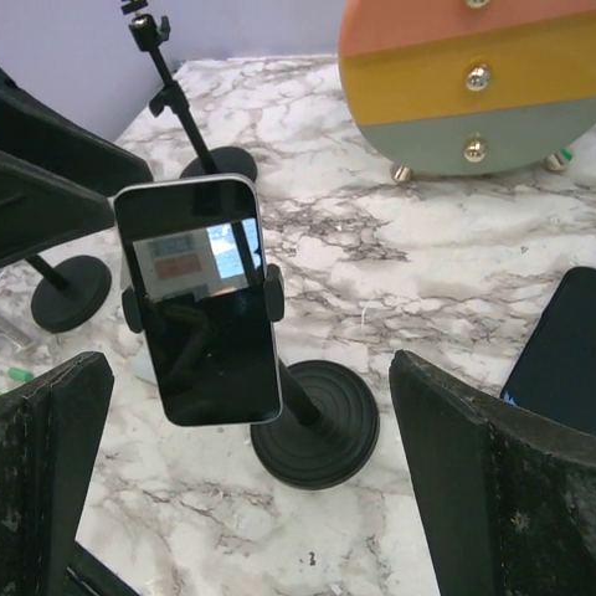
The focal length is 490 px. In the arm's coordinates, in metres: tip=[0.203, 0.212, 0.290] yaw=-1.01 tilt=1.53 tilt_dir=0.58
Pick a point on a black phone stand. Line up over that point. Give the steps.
Black phone stand: at (320, 440)
Going straight down, the gripper lands at: (383, 545)
Gap right in the image ≈ -0.036 m
Gap up in the image ≈ 0.078 m
Image right, in the arm's axes = (cos(yaw), sin(yaw)) = (cos(-1.01), sin(-1.01)) = (0.532, -0.847)
Image up, in the arm's axes = (-sin(yaw), cos(yaw)) = (0.847, 0.532)
Move = gap right * image right + gap up * image up = -0.036 * (0.532, -0.847) + 0.078 * (0.847, 0.532) = (0.047, 0.072) m
Target = tip + move = (0.203, 0.212) + (0.047, 0.072) = (0.250, 0.284) m
Length of the move = sqrt(0.047^2 + 0.072^2) = 0.086 m
Lined up before the move (within 0.02 m)? 0.086 >= 0.02, so no
